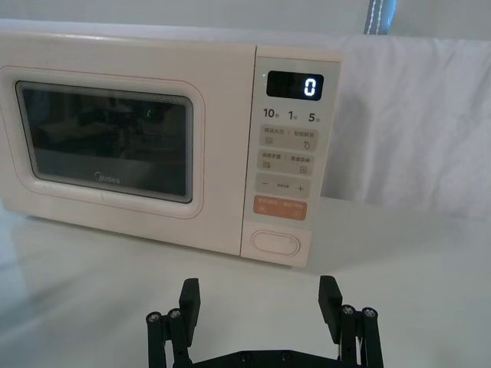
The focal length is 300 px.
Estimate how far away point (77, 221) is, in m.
0.410
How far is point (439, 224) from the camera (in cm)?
52.2
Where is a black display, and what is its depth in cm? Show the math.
Position in the image: (287, 84)
Endpoints: (267, 82), (322, 88)
Span in pixels = √((322 − 267)² + (88 − 82)²) = 55 px
True span ≈ 5.2 cm
Distance from the camera = focal length × true span ÷ span in pixels = 300 × 5.2 ÷ 55 = 28.4 cm
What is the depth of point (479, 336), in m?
0.305
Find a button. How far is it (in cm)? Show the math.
Position in the image: (278, 243)
Endpoints: (252, 239), (299, 246)
Span in pixels = √((299 − 252)² + (246 − 239)²) = 48 px
True span ≈ 5.6 cm
Distance from the camera = focal length × true span ÷ span in pixels = 300 × 5.6 ÷ 48 = 35.0 cm
